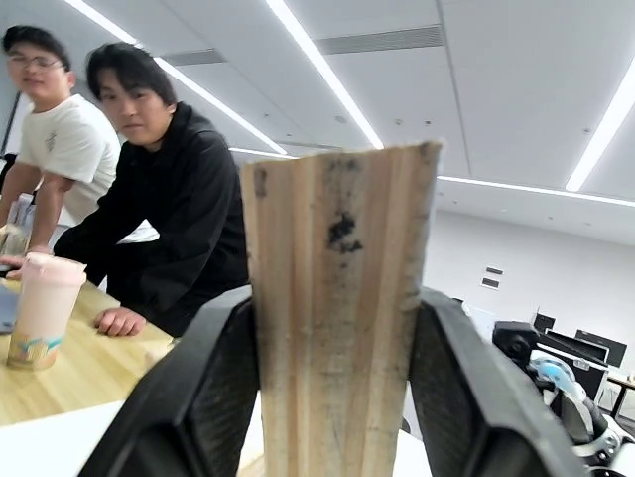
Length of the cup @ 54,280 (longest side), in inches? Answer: About 7.5 in.
